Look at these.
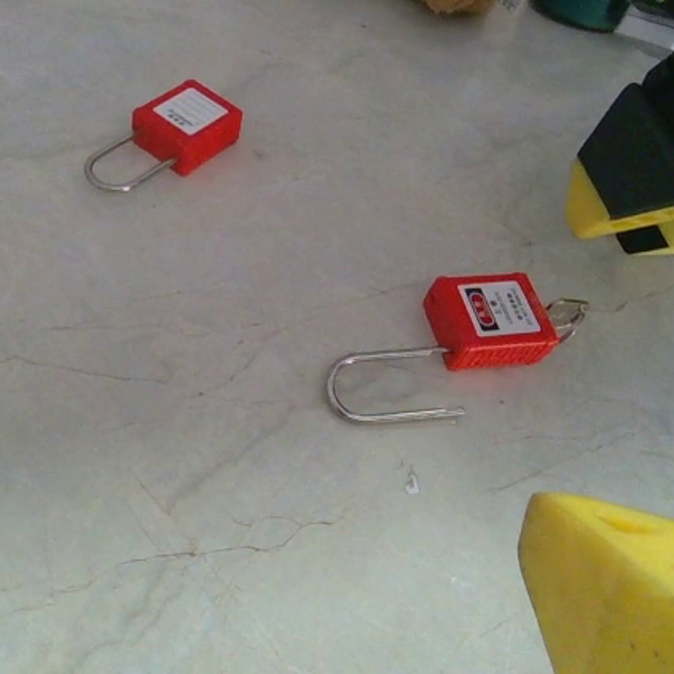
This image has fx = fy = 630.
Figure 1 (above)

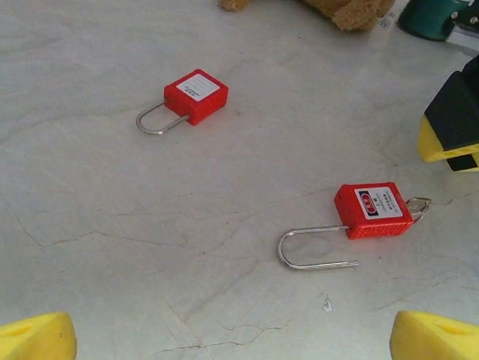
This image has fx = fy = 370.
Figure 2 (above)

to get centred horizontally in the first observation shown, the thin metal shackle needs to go right.
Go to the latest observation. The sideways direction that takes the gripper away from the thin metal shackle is right.
